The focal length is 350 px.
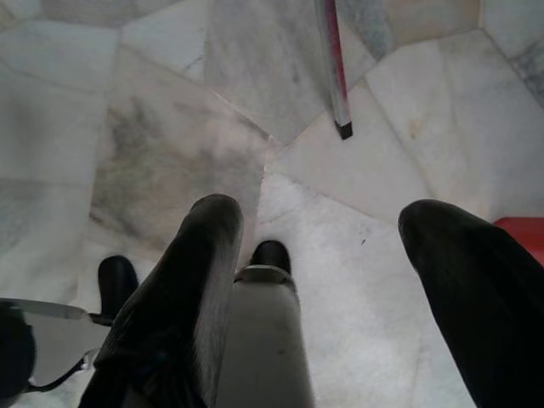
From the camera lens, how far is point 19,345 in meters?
0.33

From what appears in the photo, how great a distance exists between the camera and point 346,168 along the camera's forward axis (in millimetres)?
630

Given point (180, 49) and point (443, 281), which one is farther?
point (180, 49)

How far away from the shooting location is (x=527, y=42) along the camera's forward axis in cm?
62.8

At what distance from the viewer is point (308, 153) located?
2.074 feet

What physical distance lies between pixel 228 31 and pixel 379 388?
71.6 cm

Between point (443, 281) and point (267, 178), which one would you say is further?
point (267, 178)

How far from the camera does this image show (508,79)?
62.7 cm

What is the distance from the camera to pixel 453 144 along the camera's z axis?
62.7 centimetres

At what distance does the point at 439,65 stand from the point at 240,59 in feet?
1.21

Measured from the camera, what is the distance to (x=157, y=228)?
2.099ft

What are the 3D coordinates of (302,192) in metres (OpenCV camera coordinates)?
(0.054, -0.018, 0.632)

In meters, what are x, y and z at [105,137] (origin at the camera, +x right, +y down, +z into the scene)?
(-0.317, -0.123, 0.649)

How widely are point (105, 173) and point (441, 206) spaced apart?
26.18 inches

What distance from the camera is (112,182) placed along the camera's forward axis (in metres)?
0.65

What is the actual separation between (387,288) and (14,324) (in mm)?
544

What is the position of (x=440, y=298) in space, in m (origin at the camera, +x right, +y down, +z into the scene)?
(0.040, 0.023, 0.081)

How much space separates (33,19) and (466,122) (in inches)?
33.33

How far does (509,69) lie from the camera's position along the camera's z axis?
62.8 centimetres

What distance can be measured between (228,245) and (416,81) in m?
0.66
